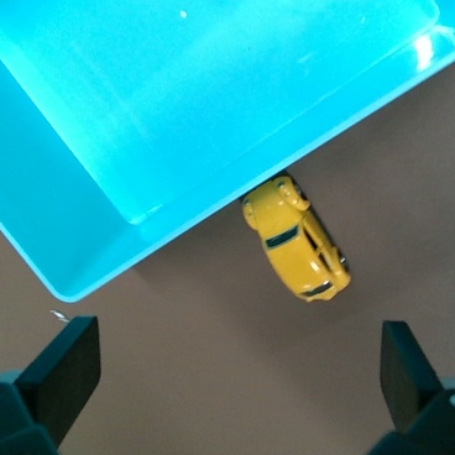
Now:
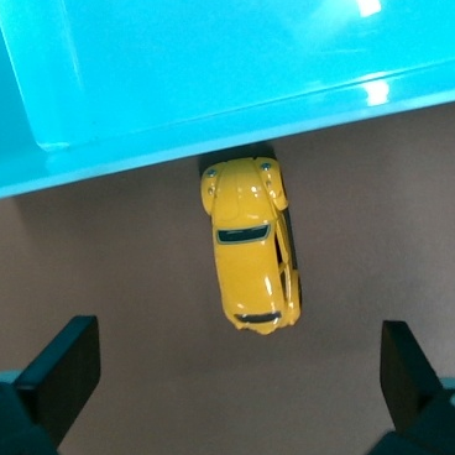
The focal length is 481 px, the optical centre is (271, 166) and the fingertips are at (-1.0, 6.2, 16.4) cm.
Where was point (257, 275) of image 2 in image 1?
[303, 261]
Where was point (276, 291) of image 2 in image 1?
[321, 268]
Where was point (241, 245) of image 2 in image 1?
[284, 245]
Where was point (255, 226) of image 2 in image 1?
[288, 229]
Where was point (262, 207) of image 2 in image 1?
[288, 214]
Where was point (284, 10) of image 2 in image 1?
[252, 70]
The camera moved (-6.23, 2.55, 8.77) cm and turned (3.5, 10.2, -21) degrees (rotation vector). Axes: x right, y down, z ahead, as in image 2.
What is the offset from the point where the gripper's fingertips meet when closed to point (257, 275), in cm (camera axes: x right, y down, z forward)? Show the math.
Match in image 1: (303, 261)
Lens distortion: small
With the camera's turn undone = (303, 261) rotated by (-3.5, -10.2, 21) degrees = (176, 282)
Parallax in x = 176 - 257 = -81 px
Pixels from centre = 176 - 271 = -95 px
Depth = (focal length * move right - pixels from centre * move ahead) / parallax = (481 * (-6.23) - (-95) * 8.77) / (-81) = (-2996.63 - (-833.15)) / (-81) = -2163.48 / (-81) = 26.7 cm
Right of the camera = (x - centre x) * depth / focal length = (257 - 271) * 26.7 / 481 = -0.8 cm
Down from the camera = (y - centre y) * depth / focal length = (275 - 166) * 26.7 / 481 = 6.1 cm
Offset = (right, down, depth) - fingertips = (-0.8, 6.1, 26.7) - (-1.0, 6.2, 16.4) = (0.2, -0.1, 10.3) cm
If I closed now, would that point be between the fingertips? no
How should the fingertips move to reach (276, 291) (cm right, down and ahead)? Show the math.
Match in image 1: (321, 268)
Lens distortion: small
With the camera's turn undone = (321, 268) rotated by (-3.5, -10.2, 21) degrees = (191, 295)
Parallax in x = 191 - 276 = -85 px
Pixels from centre = 191 - 271 = -80 px
Depth = (focal length * move right - pixels from centre * move ahead) / parallax = (481 * (-6.23) - (-80) * 8.77) / (-85) = (-2996.63 - (-701.6)) / (-85) = -2295.03 / (-85) = 27.0 cm
Right of the camera = (x - centre x) * depth / focal length = (276 - 271) * 27.0 / 481 = 0.3 cm
Down from the camera = (y - centre y) * depth / focal length = (291 - 166) * 27.0 / 481 = 7.0 cm
Offset = (right, down, depth) - fingertips = (0.3, 7.0, 27.0) - (-1.0, 6.2, 16.4) = (1.3, 0.8, 10.6) cm
If I closed now, would that point be between the fingertips? no
